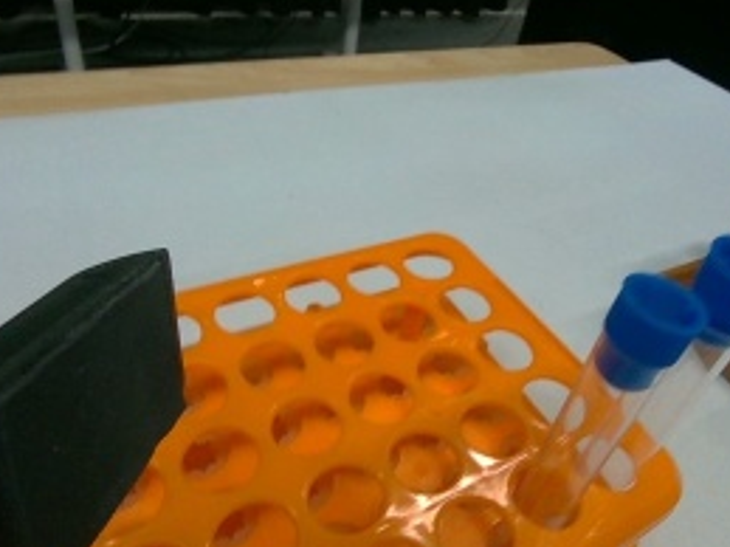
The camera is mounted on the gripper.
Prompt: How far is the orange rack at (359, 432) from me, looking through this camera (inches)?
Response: 6.4 inches

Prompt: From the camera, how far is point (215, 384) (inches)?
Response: 6.8 inches

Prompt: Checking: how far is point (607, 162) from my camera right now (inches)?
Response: 15.7 inches

